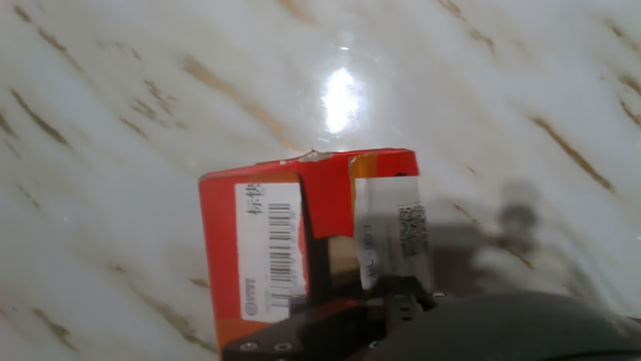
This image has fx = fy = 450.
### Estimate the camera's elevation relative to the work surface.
390 mm

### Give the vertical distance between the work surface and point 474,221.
0 mm

